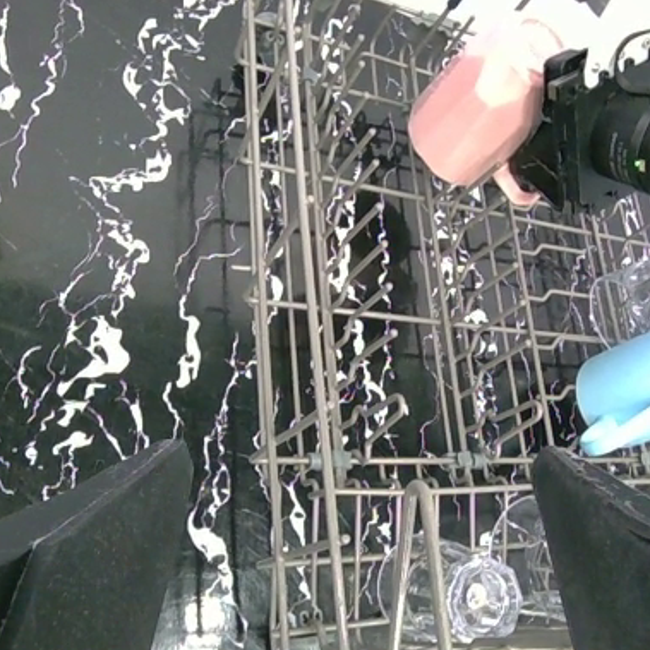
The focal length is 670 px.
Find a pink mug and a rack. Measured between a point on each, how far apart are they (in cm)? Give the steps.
Pink mug: at (477, 112), depth ≈ 43.0 cm
Rack: at (424, 328), depth ≈ 55.4 cm
Gap in the image plane ≈ 13.3 cm
Depth gap = 55.4 − 43.0 = 12.4 cm
Straight-line distance = √(gap in the image plane² + depth gap²) = √(13.3² + 12.4²) = 18.2 cm
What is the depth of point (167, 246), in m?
0.477
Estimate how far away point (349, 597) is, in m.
0.456
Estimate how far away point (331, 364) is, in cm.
47.5
